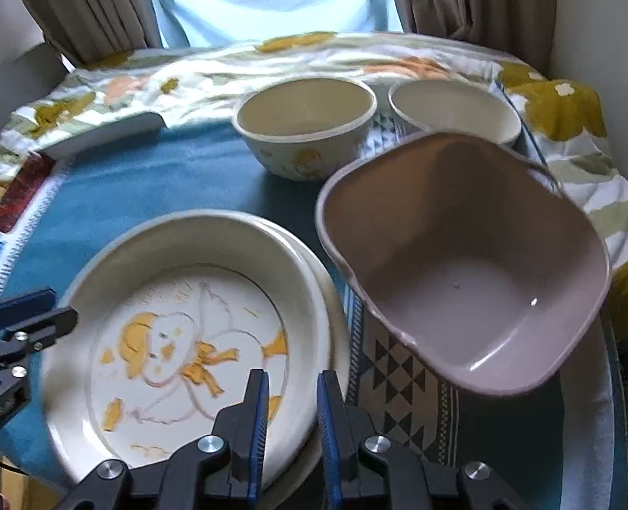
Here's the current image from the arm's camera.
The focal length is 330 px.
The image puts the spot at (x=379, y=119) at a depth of 322 millimetres.
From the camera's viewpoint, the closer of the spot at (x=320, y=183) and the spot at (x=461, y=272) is the spot at (x=461, y=272).
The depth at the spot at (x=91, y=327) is 171 millimetres.
